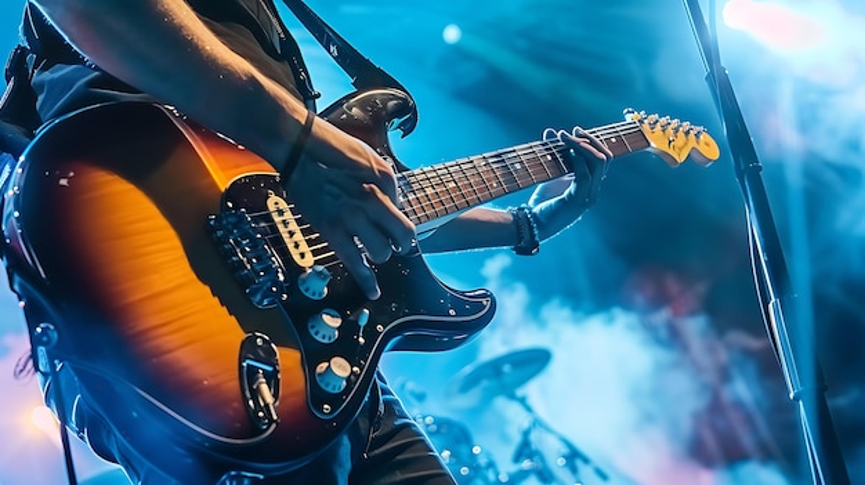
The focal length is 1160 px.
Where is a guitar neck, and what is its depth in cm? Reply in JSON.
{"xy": [499, 173], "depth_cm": 166.4}
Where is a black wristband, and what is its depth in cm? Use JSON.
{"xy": [297, 148], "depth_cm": 122.4}
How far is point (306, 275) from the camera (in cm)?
129.7
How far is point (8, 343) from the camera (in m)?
2.088
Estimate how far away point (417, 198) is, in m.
1.490
